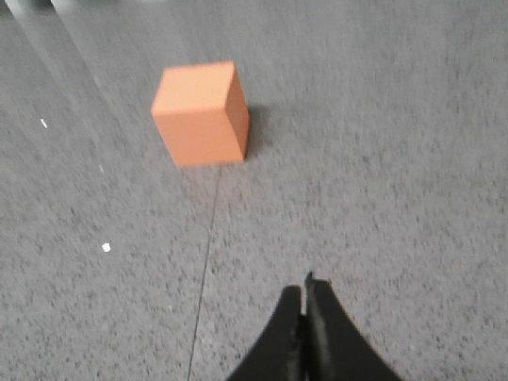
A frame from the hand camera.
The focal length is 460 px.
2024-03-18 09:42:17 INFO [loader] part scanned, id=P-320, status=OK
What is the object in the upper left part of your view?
It is a plain orange block.

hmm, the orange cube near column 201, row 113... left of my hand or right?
left

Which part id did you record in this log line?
The part id recorded is P-320.

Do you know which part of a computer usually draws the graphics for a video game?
The graphics card (GPU).

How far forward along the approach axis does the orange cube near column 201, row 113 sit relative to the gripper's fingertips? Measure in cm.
25.9

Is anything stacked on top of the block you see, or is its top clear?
Its top is clear.

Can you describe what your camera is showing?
An orange block sits on a speckled grey floor with a thin seam running through it, and a dark pointed shape, which may be part of a gripper, pokes in at the bottom edge.

